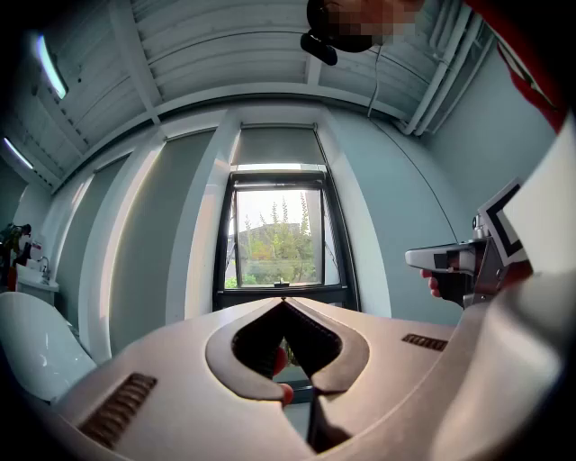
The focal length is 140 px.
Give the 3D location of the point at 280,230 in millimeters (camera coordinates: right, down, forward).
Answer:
(-53, -6, 1041)

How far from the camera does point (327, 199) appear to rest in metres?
0.909

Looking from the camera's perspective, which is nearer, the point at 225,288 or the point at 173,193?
the point at 225,288

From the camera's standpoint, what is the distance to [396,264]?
1.556 ft

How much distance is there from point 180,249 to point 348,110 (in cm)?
185.6

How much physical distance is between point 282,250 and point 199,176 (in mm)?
741

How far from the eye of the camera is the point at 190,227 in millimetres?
479

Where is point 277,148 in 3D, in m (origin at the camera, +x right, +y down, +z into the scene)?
(-0.081, -0.697, 1.043)

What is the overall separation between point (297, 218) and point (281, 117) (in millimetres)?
1029

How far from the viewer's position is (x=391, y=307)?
0.403 meters

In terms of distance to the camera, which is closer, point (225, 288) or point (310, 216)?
point (225, 288)

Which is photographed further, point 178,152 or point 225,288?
point 178,152

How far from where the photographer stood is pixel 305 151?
1038 millimetres

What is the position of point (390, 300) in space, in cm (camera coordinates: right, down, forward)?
(39.2, 26.5, 41.4)

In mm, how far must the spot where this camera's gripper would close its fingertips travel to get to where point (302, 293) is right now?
623

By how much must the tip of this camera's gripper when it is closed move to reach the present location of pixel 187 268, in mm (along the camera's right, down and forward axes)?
(-365, 83, 307)

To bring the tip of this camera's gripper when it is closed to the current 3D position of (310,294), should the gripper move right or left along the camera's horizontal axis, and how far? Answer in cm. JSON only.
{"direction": "right", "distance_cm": 11.5}

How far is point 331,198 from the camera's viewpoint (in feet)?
2.979

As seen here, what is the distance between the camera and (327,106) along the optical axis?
107.9cm

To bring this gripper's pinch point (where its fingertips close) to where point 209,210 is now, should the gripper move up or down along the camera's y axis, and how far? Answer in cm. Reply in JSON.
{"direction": "up", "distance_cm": 15.5}

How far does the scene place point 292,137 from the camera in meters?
1.132

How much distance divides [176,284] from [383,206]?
94.6 centimetres

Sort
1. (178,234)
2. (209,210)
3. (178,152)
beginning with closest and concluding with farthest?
(178,234) < (209,210) < (178,152)

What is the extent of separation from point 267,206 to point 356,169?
66.6cm

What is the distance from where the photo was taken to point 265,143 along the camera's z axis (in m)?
1.066

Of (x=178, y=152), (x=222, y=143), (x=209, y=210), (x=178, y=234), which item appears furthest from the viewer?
(x=178, y=152)

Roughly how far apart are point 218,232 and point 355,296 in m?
0.826
